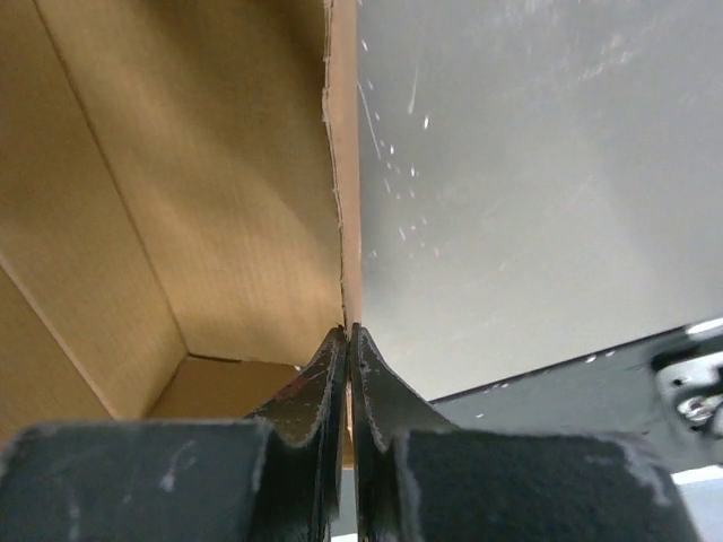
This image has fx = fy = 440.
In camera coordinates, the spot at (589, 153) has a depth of 19 cm.
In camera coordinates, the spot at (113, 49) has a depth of 16 cm.
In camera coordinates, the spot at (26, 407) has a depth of 15 cm.
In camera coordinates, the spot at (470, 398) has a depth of 28 cm.
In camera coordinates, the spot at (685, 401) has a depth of 24 cm.
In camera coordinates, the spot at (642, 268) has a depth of 21 cm.
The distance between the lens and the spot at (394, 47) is 18 cm.
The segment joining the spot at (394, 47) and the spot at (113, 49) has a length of 11 cm.
